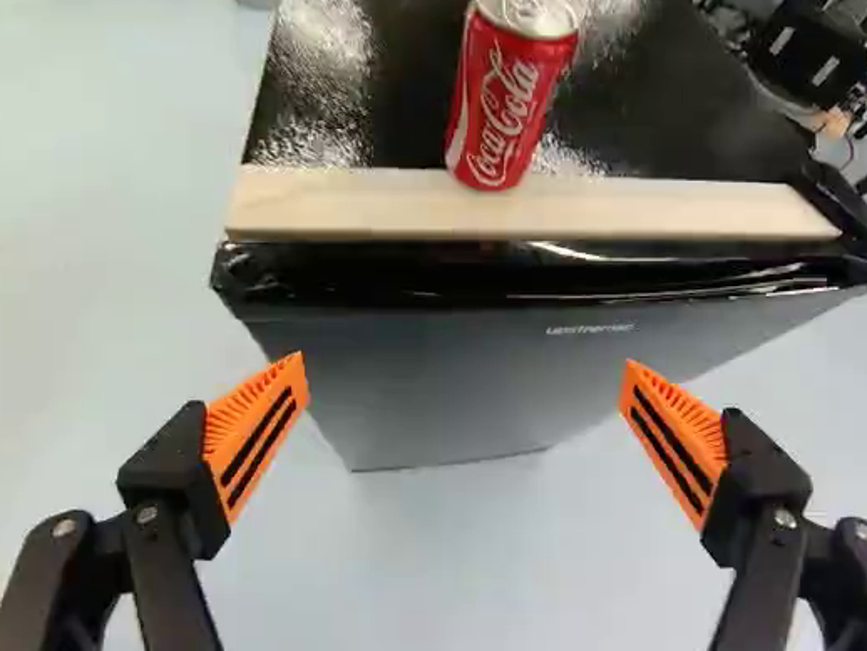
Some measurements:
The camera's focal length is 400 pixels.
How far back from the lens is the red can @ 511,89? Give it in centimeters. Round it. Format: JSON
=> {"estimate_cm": 20}
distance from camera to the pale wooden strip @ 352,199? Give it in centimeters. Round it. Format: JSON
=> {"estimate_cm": 25}
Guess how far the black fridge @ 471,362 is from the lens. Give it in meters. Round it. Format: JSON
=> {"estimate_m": 0.34}
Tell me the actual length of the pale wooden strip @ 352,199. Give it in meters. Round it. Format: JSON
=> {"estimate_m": 0.42}
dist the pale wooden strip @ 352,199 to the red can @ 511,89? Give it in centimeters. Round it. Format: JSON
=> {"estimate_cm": 12}
